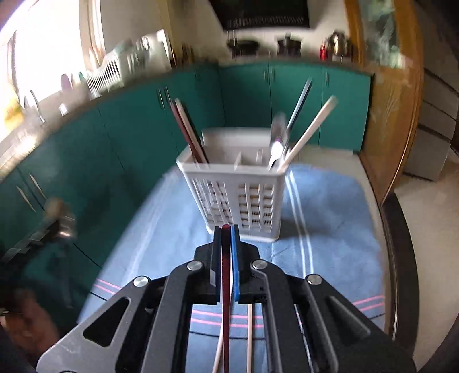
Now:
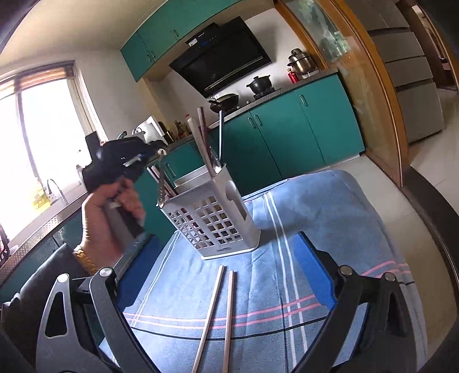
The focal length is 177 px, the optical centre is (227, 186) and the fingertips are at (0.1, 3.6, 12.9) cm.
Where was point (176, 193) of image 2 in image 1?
[206, 156]
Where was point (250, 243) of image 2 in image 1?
[273, 234]
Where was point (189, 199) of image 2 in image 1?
[238, 179]
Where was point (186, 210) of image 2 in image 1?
[223, 185]
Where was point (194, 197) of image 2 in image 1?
[247, 179]
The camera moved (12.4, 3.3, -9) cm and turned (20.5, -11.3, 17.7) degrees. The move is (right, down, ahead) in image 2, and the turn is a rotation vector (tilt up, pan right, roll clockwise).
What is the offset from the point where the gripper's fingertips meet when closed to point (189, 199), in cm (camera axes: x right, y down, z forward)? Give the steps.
Match in image 1: (238, 179)
Lens distortion: small
Without the rotation = (238, 179) rotated by (-20.5, 11.3, -17.7) degrees = (283, 235)
Shift in x = 283 − 189 = 94 px
Pixels from centre = 283 − 227 = 56 px
Depth = (focal length × move right − pixels from centre × move ahead) ÷ shift = (177 × 12.4 − 56 × (-9)) ÷ 94 = (2194.8 − (-504)) ÷ 94 = 2698.8 ÷ 94 = 28.7 cm
Right of the camera = (x − centre x) × depth ÷ focal length = (189 − 227) × 28.7 ÷ 177 = -6.2 cm
Down from the camera = (y − centre y) × depth ÷ focal length = (199 − 186) × 28.7 ÷ 177 = 2.1 cm
Offset = (right, down, depth) − fingertips = (-6.2, 2.1, 28.7) − (0.1, 3.6, 12.9) = (-6.3, -1.5, 15.8) cm
Is that point where the fingertips would close? no
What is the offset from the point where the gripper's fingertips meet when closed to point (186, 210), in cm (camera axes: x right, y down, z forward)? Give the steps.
Match in image 1: (223, 185)
Lens distortion: small
Without the rotation = (223, 185) rotated by (-20.5, 11.3, -17.7) degrees = (269, 246)
Shift in x = 269 − 186 = 83 px
Pixels from centre = 269 − 227 = 42 px
Depth = (focal length × move right − pixels from centre × move ahead) ÷ shift = (177 × 12.4 − 42 × (-9)) ÷ 83 = (2194.8 − (-378)) ÷ 83 = 2572.8 ÷ 83 = 31.0 cm
Right of the camera ≈ -7.2 cm
Down from the camera ≈ 4.4 cm
Offset = (right, down, depth) − fingertips = (-7.2, 4.4, 31.0) − (0.1, 3.6, 12.9) = (-7.3, 0.8, 18.1) cm
Is that point where the fingertips would close? no
